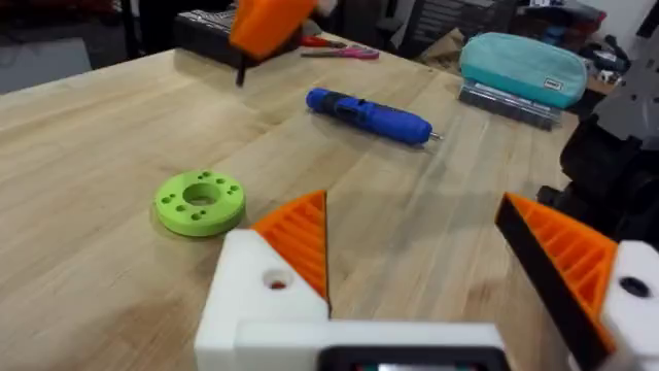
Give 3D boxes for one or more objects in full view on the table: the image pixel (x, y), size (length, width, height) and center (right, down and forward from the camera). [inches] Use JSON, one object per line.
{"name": "green plastic ring", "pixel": [191, 203], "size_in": [3.3, 3.3, 0.8], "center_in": [-5.2, 0.8, 15.2]}

